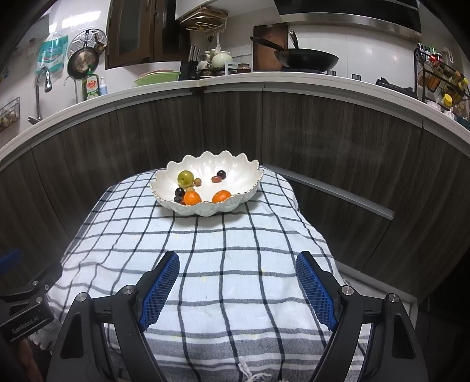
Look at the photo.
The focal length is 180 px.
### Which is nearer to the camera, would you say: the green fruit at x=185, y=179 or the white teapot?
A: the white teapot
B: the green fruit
B: the green fruit

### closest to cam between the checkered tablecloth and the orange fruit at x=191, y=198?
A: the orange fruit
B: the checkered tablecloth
B: the checkered tablecloth

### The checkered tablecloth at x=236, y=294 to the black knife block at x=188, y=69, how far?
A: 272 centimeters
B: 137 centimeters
B: 137 centimeters

